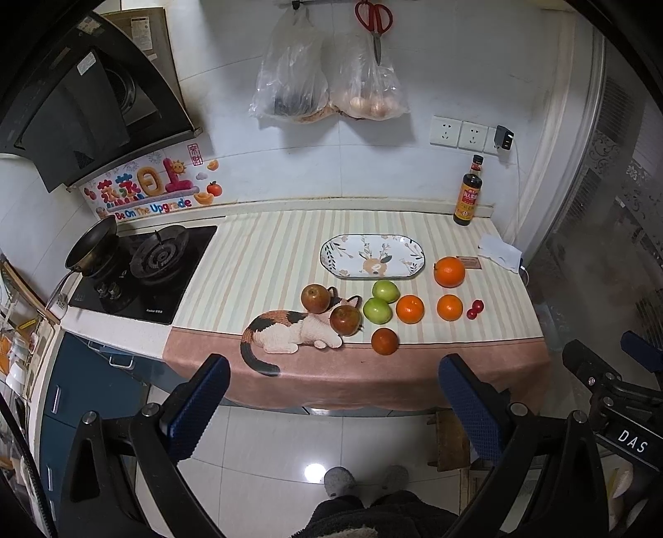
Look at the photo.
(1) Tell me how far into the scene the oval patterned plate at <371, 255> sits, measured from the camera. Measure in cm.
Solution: 68.0
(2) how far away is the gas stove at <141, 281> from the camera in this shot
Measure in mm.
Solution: 674
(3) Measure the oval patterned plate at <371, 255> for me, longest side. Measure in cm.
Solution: 27.8
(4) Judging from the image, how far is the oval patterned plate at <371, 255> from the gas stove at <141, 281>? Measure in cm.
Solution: 74.7
